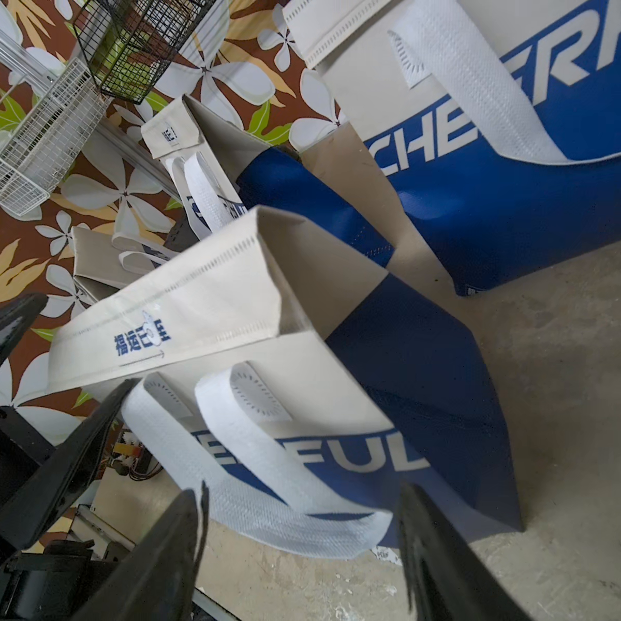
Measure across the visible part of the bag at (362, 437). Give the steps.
True span ≈ 24.0 cm
Opposite edges: (136, 281), (498, 532)
Apparent span = sqrt((498 - 136)^2 + (532 - 281)^2) = 441 px
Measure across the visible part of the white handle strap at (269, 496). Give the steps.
True span ≈ 14.3 cm
Opposite edges: (121, 407), (361, 551)
Apparent span = sqrt((361 - 121)^2 + (551 - 407)^2) = 280 px
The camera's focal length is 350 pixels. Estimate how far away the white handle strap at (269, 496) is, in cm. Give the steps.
Distance from the camera = focal length * true span / apparent span = 350 * 14.3 / 280 = 17.9 cm
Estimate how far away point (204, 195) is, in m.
0.327
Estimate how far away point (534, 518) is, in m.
0.233
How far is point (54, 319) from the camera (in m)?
0.719
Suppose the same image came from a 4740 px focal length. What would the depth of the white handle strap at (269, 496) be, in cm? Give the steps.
Distance from the camera = focal length * true span / apparent span = 4740 * 14.3 / 280 = 242.1 cm
